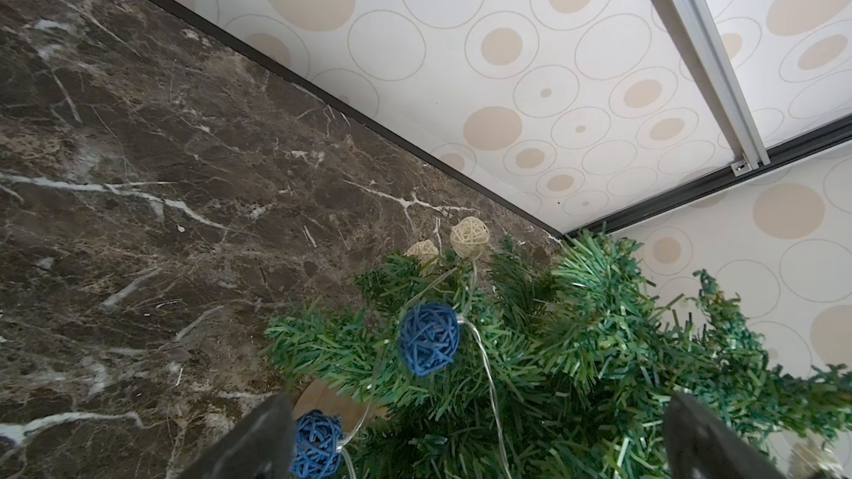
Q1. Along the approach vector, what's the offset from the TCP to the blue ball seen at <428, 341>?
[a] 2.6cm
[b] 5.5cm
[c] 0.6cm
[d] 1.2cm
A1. [b]

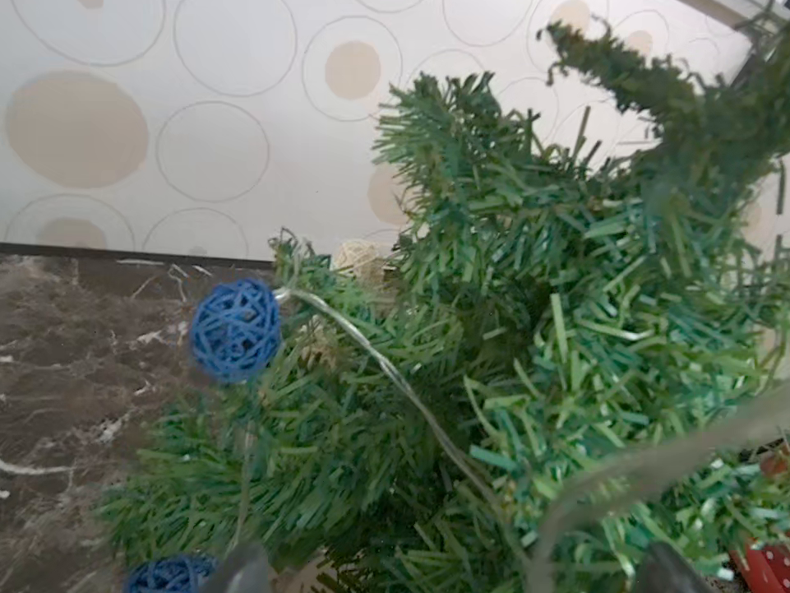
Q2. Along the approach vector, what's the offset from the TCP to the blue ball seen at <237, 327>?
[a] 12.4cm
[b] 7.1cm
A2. [b]

